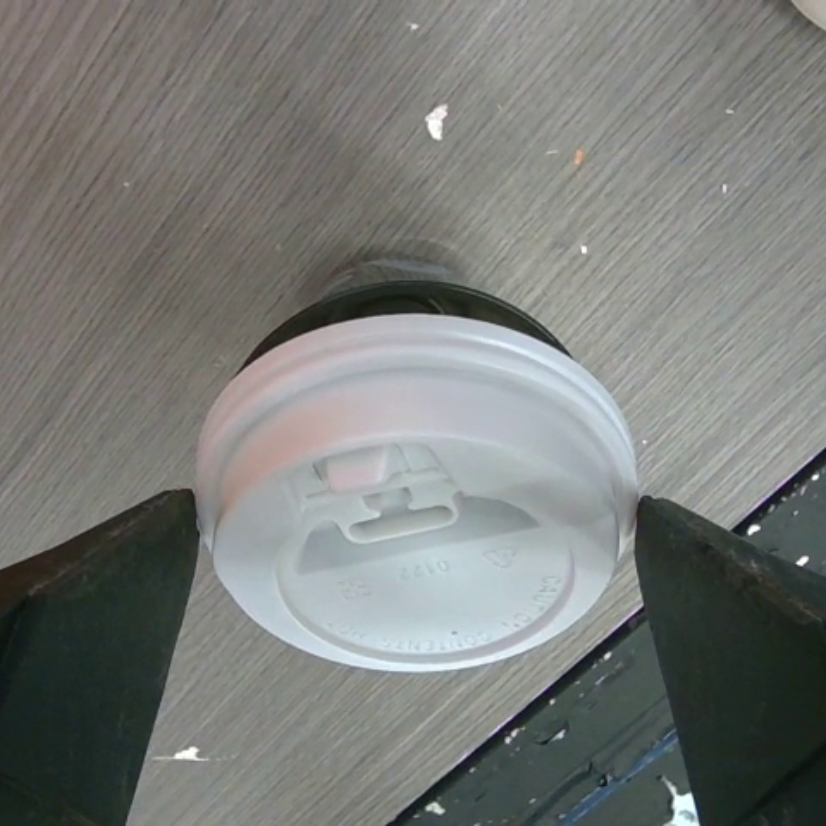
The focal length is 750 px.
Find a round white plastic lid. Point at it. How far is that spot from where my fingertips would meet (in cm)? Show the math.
Where the fingertips would meet: pixel (414, 507), depth ~ 14.9 cm
Round white plastic lid: pixel (419, 489), depth ~ 12.9 cm
Ahead = object depth - fingertip depth = 12.9 - 14.9 = -2.0 cm
Right of the fingertips ~ 0.1 cm
Down from the fingertips ~ -0.5 cm
Total distance = sqrt(ahead**2 + right**2 + down**2) = sqrt((-2.0)**2 + 0.1**2 + (-0.5)**2) = 2.1 cm
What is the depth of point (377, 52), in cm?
21.8
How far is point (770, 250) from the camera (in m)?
0.252
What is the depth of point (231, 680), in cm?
31.0
